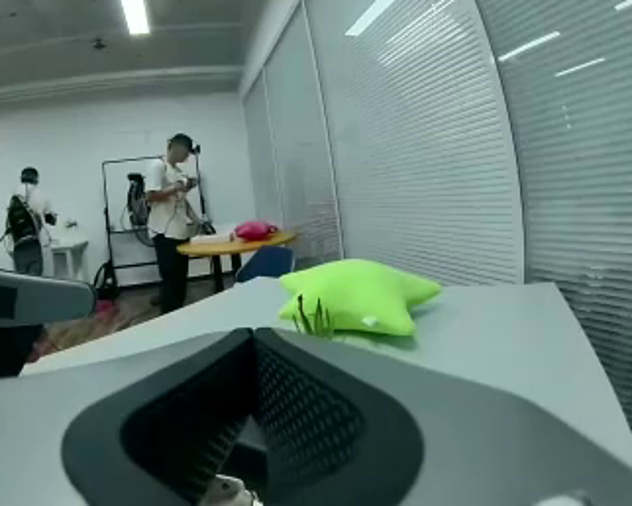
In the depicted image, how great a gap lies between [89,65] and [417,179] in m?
4.005

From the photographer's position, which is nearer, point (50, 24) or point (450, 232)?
point (450, 232)

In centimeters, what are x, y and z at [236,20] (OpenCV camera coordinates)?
(-89.1, -281.7, 282.7)

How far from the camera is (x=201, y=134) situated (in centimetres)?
338.8

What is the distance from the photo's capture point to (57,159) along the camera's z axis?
8.953ft

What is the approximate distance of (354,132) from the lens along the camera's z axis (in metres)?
1.437

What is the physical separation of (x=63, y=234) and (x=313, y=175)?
3199mm

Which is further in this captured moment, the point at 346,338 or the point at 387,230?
the point at 387,230

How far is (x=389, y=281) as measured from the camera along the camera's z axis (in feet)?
2.152

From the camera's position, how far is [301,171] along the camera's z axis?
7.031ft

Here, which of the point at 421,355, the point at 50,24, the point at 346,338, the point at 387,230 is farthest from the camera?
the point at 50,24

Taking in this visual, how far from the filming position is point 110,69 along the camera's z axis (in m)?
2.657

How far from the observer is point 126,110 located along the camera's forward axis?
9.790 feet

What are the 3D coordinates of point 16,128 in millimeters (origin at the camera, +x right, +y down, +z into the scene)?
(-3850, -1434, 2428)

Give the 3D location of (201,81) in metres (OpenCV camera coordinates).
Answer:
(-1.486, -2.254, 3.294)

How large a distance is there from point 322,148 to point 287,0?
46.02 inches

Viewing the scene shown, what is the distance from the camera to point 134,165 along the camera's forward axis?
3013 mm

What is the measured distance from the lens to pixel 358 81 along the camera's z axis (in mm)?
1296

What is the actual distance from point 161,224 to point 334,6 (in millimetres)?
2018

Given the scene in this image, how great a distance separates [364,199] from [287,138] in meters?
1.109

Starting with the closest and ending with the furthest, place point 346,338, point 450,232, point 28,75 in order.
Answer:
point 346,338
point 450,232
point 28,75

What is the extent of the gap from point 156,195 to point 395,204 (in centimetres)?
180.6

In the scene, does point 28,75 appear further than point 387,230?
Yes
